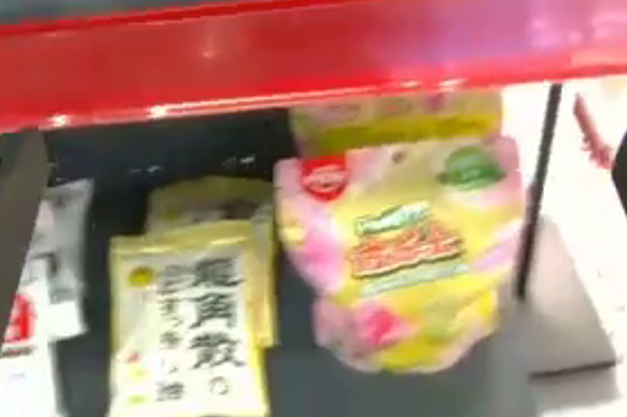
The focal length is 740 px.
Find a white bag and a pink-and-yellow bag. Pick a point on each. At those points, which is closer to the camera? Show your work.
White bag: pixel (195, 325), depth ≈ 63.7 cm
Pink-and-yellow bag: pixel (409, 246), depth ≈ 53.5 cm
Comparison: 53.5 < 63.7
Answer: pink-and-yellow bag
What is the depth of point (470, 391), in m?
0.611
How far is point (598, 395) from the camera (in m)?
1.069
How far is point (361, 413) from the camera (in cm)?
60.0
